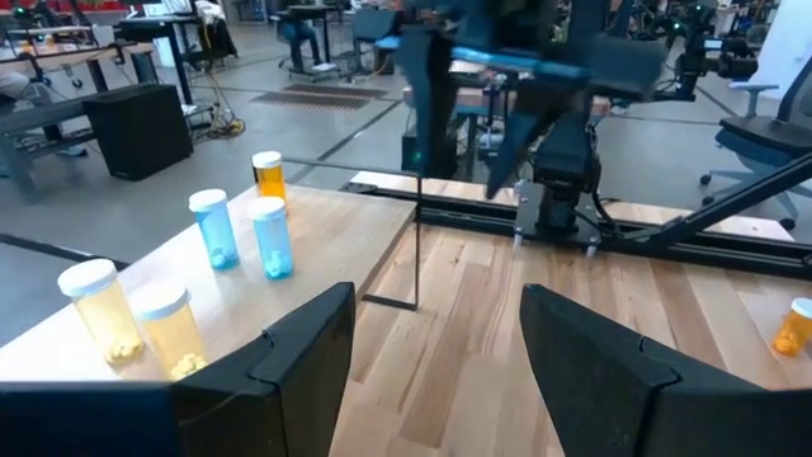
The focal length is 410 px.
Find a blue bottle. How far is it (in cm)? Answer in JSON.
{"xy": [209, 201], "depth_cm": 31.0}
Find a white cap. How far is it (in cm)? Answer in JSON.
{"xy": [89, 277], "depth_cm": 22.6}
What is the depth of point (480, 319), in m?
0.491
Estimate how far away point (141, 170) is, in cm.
290.4
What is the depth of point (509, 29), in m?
0.250
